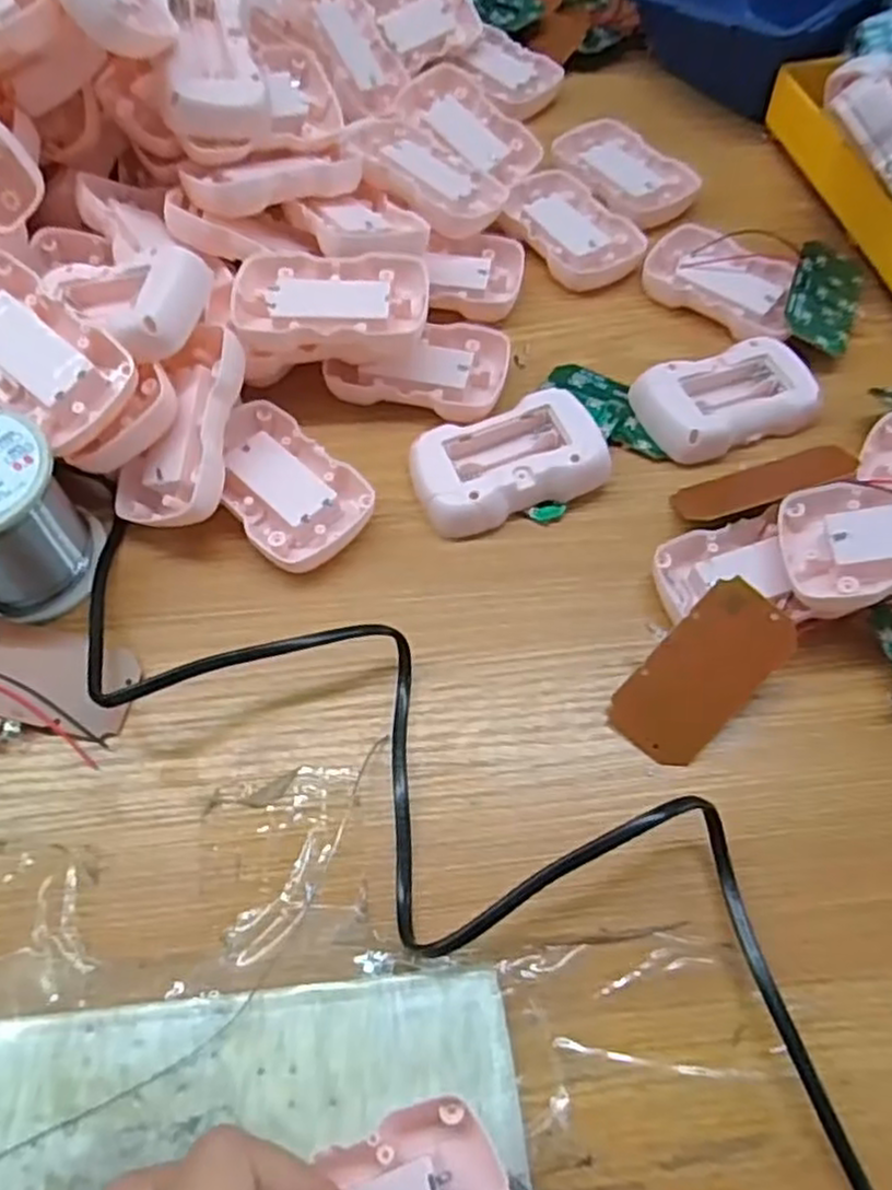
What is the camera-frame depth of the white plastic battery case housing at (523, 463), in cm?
35.1
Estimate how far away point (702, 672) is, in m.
0.297
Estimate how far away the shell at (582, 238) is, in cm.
44.2
